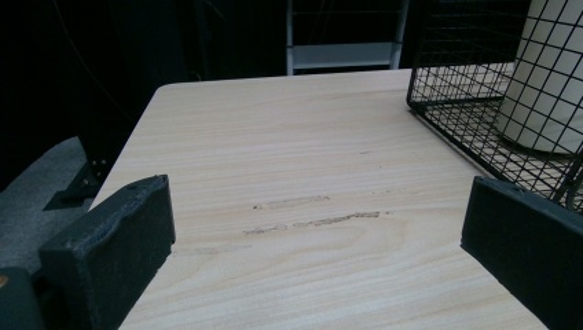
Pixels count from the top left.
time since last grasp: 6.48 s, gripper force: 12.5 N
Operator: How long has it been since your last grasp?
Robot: 6.48 s
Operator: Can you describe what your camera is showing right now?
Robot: A pale wood-grain tabletop with some scuff marks lies between two dark gripper fingers, with a black wire basket holding a whitish rounded object on the right and a dark background behind.
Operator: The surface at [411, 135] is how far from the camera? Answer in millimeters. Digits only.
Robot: 318
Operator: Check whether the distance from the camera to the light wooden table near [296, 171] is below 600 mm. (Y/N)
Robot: Y
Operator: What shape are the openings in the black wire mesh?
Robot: Roughly square
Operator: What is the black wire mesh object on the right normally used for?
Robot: It is normally used for holding or storing items.
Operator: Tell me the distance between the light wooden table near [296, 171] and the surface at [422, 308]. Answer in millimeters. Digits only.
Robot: 148
